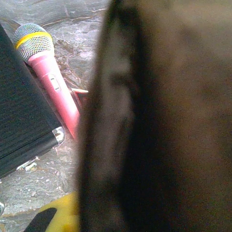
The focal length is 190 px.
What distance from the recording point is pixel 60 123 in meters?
0.219

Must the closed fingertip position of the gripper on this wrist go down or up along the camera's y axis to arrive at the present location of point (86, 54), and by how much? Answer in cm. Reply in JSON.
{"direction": "up", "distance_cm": 13.9}

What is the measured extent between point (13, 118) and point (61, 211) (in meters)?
0.170

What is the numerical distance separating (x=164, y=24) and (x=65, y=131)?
193mm

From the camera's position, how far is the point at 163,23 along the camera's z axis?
0.549 ft

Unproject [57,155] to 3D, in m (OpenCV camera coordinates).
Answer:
(-0.083, 0.056, 0.267)

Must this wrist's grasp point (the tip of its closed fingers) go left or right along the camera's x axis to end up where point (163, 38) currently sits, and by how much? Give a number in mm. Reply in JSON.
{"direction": "right", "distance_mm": 39}

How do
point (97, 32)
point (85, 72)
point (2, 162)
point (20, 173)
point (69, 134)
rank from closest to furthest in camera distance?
point (2, 162), point (20, 173), point (69, 134), point (85, 72), point (97, 32)

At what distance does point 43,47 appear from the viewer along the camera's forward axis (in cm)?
25.5

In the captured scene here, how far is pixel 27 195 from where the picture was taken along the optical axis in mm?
244

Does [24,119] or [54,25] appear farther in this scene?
[54,25]

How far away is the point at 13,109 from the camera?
202 millimetres

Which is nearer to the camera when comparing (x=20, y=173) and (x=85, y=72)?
(x=20, y=173)

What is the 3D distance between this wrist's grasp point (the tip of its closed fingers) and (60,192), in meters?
0.194

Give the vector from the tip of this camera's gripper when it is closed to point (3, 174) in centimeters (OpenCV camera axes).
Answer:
(-11.9, 2.6, 10.3)

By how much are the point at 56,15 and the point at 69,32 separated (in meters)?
0.036

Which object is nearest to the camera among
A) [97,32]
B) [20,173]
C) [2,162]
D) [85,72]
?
[2,162]

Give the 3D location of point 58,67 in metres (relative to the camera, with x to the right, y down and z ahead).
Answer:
(-0.083, -0.070, 0.273)

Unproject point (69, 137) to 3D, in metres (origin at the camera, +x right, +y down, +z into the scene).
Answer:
(-0.068, 0.032, 0.279)

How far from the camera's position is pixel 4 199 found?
235 mm

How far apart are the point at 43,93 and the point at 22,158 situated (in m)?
0.111

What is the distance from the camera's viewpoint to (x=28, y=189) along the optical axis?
246mm

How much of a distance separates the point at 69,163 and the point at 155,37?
0.654 ft

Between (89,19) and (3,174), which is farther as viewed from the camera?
(89,19)

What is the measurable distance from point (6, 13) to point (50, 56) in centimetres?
12.0

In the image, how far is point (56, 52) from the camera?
306 millimetres

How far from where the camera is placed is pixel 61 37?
315 millimetres
